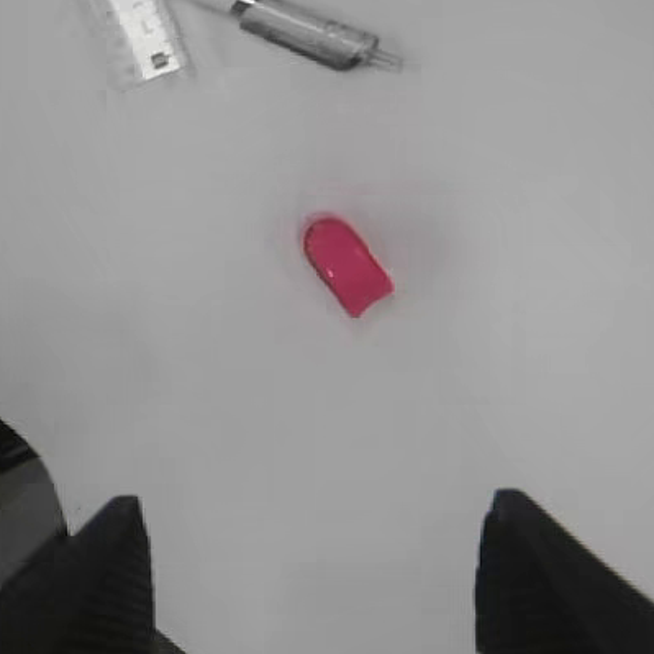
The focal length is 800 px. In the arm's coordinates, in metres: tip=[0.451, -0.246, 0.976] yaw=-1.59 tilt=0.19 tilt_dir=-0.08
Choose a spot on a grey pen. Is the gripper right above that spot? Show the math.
Grey pen: at (308, 31)
Where the gripper would land: (295, 298)
Gap right in the picture ≈ 0.005 m
Gap up in the picture ≈ 0.095 m
Picture right, in the arm's axes = (cos(yaw), sin(yaw)) = (cos(-1.59), sin(-1.59)) = (-0.019, -1.000)
Picture up, in the arm's axes = (-sin(yaw), cos(yaw)) = (1.000, -0.019)
Move = gap right · picture right + gap up · picture up = 0.005 · (-0.019, -1.000) + 0.095 · (1.000, -0.019) = (0.095, -0.007) m
Target = tip + move = (0.451, -0.246) + (0.095, -0.007) = (0.546, -0.253) m
Length of the move = √(0.095² + (-0.007)²) = 0.095 m
Lined up (within 0.02 m)? 0.095 ≥ 0.02, so no
